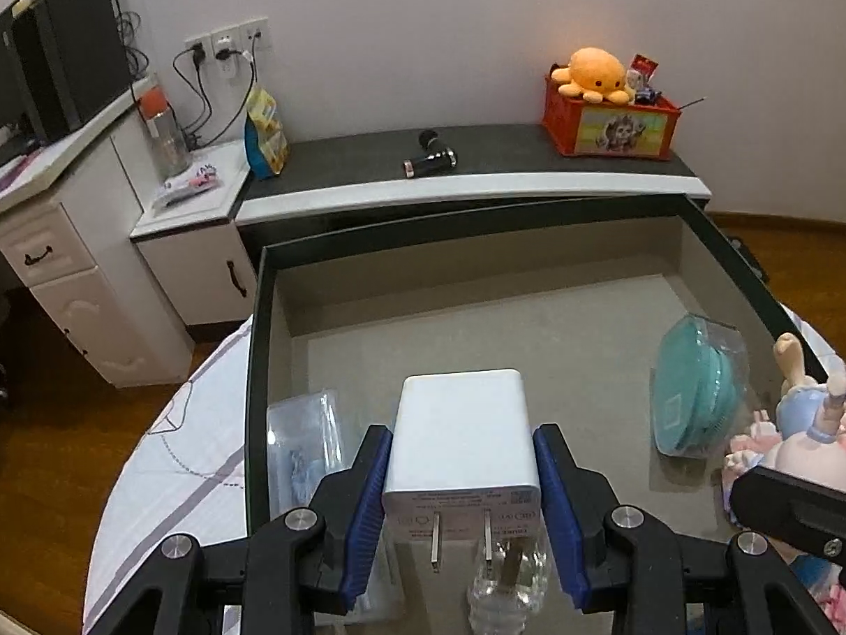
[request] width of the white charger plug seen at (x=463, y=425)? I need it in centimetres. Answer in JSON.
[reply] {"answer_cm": 3.7}
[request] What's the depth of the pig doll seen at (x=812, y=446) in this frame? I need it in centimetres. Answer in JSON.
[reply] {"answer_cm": 9.2}
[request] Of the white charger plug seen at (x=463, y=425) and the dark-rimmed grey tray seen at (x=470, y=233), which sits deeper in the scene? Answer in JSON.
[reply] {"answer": "dark-rimmed grey tray"}
